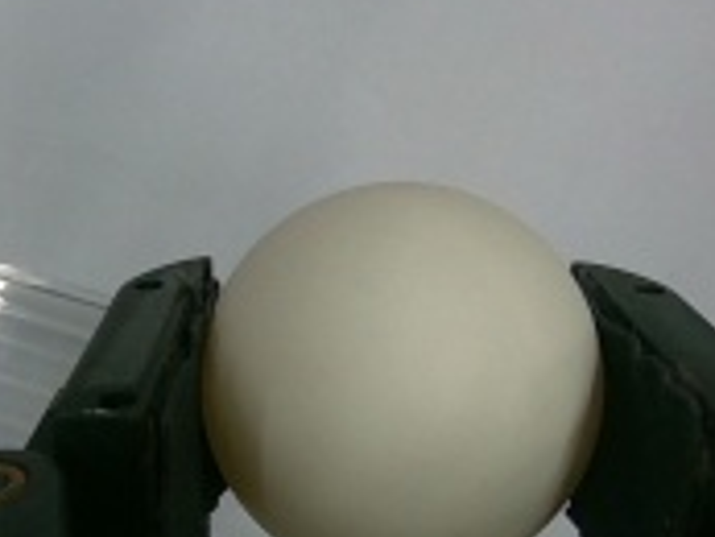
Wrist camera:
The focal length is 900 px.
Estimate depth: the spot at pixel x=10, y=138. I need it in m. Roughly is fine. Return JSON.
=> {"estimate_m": 0.25}
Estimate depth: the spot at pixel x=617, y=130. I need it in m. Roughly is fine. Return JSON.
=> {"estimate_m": 0.26}
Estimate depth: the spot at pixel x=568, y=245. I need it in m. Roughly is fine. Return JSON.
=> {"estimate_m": 0.26}
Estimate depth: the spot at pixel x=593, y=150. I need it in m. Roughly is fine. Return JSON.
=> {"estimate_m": 0.26}
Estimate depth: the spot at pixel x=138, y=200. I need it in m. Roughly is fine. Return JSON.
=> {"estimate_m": 0.25}
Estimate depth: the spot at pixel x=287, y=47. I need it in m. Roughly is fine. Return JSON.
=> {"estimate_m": 0.26}
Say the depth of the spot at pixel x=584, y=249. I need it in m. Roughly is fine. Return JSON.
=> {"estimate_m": 0.26}
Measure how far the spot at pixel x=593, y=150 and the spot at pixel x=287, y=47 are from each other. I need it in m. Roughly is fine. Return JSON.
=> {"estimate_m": 0.09}
